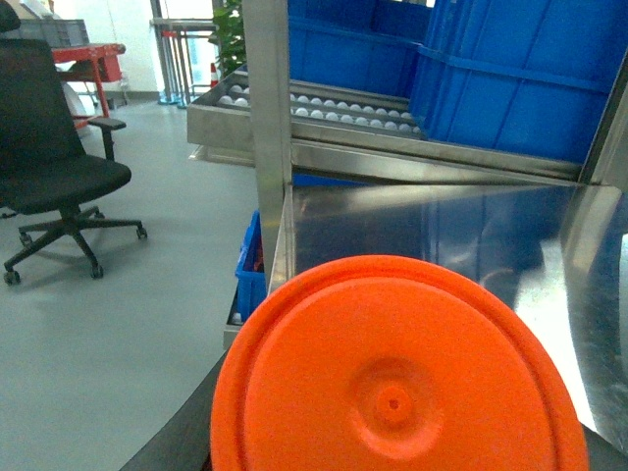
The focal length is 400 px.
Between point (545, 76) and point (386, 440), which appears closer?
point (386, 440)

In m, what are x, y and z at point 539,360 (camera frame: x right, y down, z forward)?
(0.036, 0.019, 0.065)

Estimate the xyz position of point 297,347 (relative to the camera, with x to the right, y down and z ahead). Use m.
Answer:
(-0.004, 0.017, 0.067)

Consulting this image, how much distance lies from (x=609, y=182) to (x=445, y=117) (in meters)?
0.330

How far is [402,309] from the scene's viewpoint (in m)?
0.067

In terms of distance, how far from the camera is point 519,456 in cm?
6.2

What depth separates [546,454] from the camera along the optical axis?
61 millimetres

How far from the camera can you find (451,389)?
65 millimetres

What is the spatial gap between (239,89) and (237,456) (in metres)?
1.089

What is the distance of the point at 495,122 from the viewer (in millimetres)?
776

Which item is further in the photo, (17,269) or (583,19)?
(17,269)

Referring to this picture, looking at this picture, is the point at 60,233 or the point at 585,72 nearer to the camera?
the point at 585,72

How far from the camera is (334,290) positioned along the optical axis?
0.067m

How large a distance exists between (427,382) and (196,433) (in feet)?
0.131

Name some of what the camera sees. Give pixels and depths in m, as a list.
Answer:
- orange round disc (392, 384): 0.066 m

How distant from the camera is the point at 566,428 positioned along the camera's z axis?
0.062m

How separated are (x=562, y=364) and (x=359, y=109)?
2.891 feet

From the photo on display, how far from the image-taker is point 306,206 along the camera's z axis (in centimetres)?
65.7
